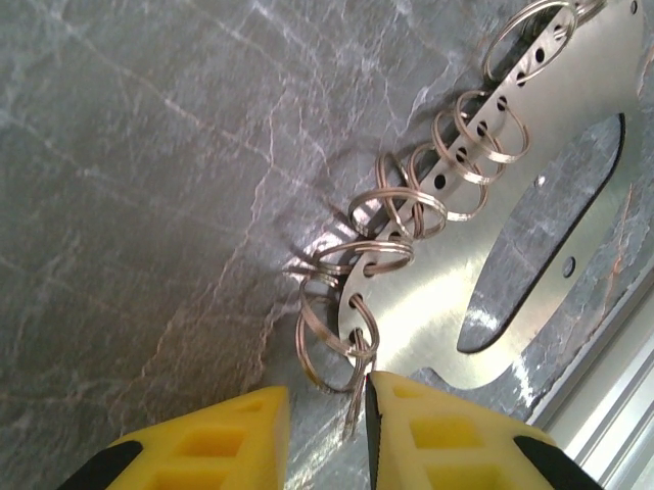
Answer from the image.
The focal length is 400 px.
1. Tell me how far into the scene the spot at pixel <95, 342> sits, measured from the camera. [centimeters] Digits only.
7.8
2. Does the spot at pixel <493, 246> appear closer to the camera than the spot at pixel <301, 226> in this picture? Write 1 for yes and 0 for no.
0
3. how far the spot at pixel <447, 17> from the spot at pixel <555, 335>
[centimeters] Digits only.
11.8
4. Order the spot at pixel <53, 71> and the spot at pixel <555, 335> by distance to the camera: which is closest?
spot at pixel <53, 71>
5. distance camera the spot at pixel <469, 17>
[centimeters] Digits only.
10.5
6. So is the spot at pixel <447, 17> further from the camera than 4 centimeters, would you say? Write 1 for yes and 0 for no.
1
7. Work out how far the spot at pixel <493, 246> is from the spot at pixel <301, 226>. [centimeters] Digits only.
6.6
